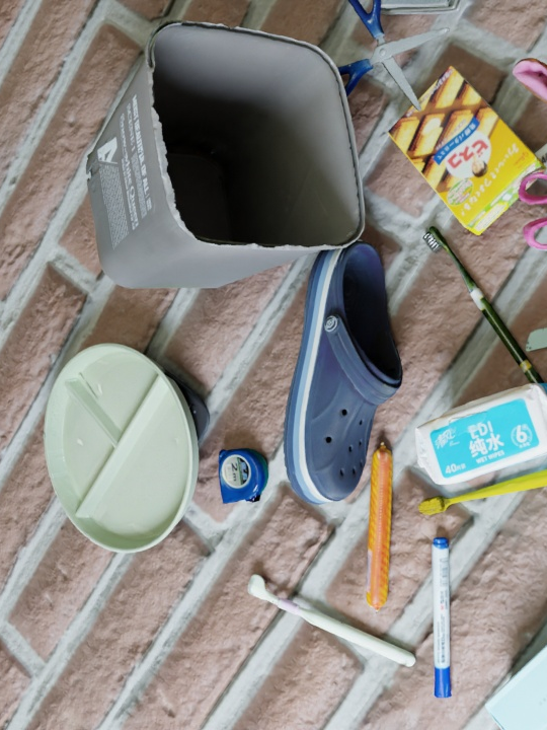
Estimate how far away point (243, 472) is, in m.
0.951
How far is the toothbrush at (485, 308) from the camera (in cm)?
86.3
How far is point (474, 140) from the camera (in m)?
0.839
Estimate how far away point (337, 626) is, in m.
0.906
